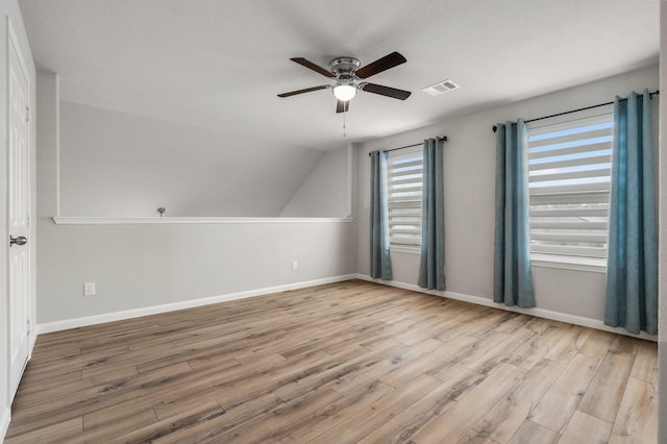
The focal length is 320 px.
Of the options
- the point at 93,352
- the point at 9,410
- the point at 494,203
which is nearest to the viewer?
the point at 9,410

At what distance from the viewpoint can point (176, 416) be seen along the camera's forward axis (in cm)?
169

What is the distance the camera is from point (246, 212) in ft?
22.5

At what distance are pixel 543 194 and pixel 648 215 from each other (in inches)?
33.9

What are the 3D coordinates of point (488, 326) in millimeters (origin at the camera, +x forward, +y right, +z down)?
(3119, 1523, 1031)

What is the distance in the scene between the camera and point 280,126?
4.56 m

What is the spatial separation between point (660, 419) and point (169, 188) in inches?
232

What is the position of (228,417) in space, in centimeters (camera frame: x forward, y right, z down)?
(168, -56, 104)

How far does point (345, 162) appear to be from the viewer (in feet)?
19.1

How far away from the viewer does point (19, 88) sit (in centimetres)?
204

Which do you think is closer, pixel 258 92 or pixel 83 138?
pixel 258 92

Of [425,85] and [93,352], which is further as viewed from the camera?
[425,85]

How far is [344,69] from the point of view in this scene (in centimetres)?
260

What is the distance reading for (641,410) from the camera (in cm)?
177

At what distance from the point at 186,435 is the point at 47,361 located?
1.60 meters

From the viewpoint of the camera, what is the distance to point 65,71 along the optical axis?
2.83 m

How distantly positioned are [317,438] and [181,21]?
8.60ft

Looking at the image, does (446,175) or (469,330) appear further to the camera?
(446,175)

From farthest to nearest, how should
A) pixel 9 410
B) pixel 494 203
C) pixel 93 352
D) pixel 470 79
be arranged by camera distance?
pixel 494 203
pixel 470 79
pixel 93 352
pixel 9 410

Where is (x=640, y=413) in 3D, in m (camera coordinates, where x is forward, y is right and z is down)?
(1.75, 1.69, 1.05)

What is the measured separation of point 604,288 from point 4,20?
4.76 meters

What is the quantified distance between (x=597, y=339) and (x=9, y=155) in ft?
14.6

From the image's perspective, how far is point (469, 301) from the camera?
4020mm
